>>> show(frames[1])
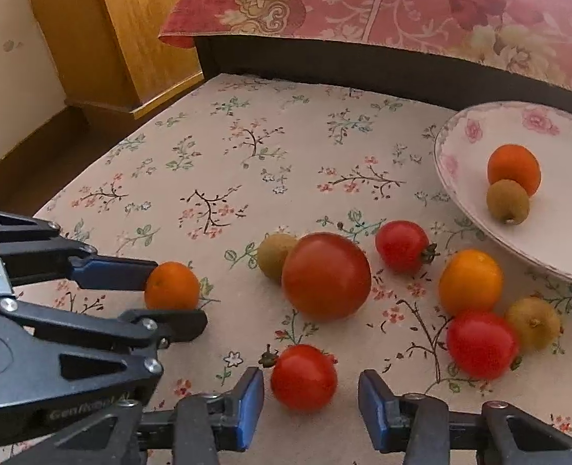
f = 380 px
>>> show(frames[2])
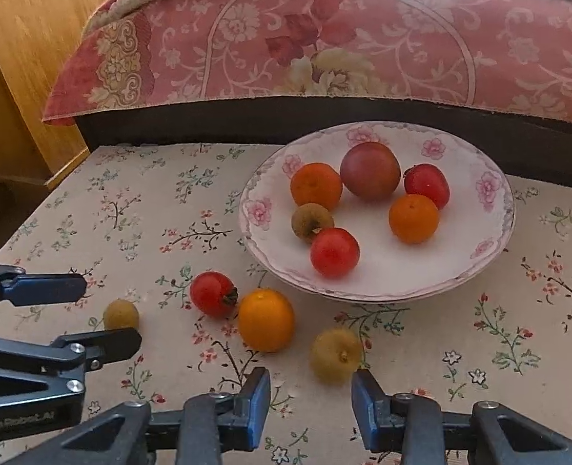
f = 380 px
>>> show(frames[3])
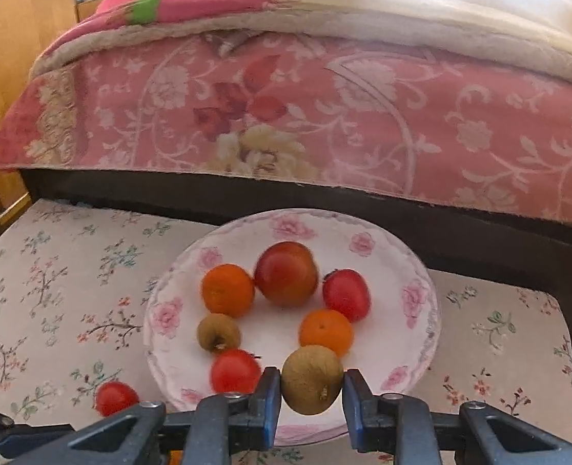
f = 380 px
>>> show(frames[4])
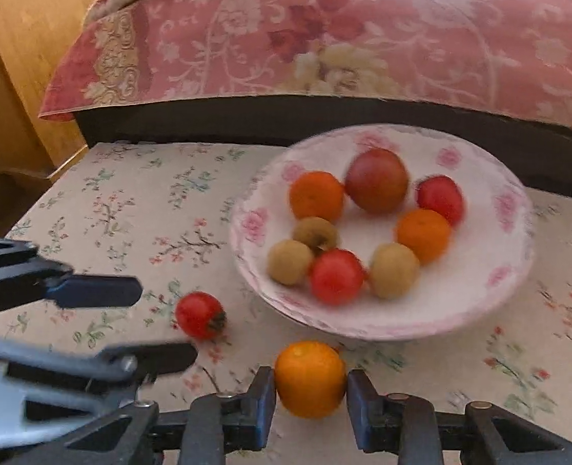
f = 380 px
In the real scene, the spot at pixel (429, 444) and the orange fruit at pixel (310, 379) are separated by 6.7 cm, point to point.
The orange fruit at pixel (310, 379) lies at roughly 12.9 cm from the camera.
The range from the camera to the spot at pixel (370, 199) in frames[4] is 23.3 cm.
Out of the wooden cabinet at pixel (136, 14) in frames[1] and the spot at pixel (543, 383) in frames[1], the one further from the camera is the wooden cabinet at pixel (136, 14) in frames[1].
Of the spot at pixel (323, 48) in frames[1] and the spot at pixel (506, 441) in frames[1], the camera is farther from the spot at pixel (323, 48) in frames[1].
